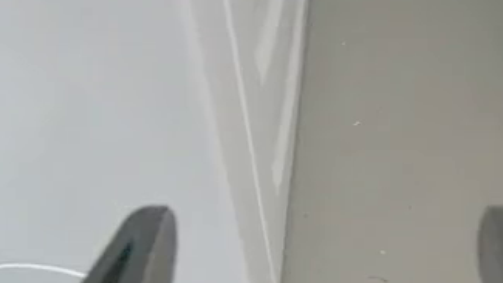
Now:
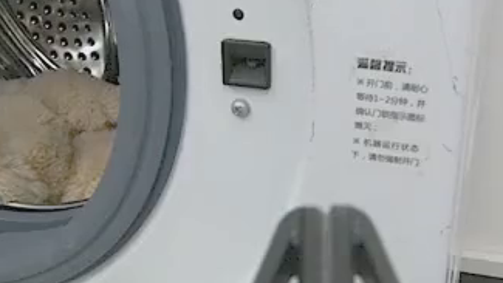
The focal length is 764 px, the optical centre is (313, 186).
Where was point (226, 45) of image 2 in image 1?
out of view
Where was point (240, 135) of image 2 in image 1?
out of view
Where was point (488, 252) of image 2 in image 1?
out of view
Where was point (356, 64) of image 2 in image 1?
out of view
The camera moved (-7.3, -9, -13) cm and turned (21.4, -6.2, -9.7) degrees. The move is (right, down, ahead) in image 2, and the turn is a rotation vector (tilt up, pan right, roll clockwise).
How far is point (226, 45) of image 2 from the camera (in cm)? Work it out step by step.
Match in image 1: out of view, so can't triangulate
Depth by eye ≈ 34.2 cm
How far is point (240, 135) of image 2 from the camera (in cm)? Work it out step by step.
Match in image 1: out of view, so can't triangulate
Depth by eye ≈ 36.5 cm
